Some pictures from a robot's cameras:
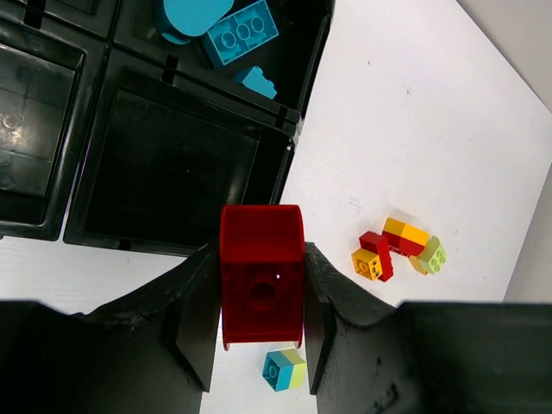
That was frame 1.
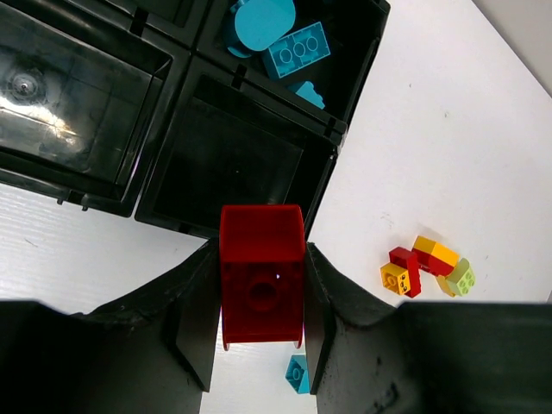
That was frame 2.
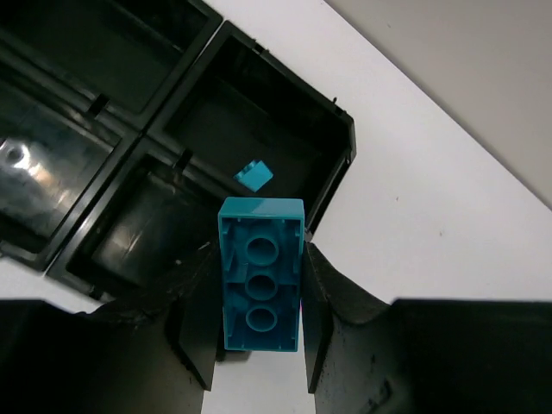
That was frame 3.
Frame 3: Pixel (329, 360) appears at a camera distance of 64 millimetres.
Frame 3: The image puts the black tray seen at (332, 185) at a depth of 348 millimetres.
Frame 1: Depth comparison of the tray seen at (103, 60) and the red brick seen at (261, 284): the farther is the tray.
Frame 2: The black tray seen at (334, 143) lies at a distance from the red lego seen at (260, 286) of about 190 millimetres.
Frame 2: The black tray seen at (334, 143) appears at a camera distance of 294 millimetres.
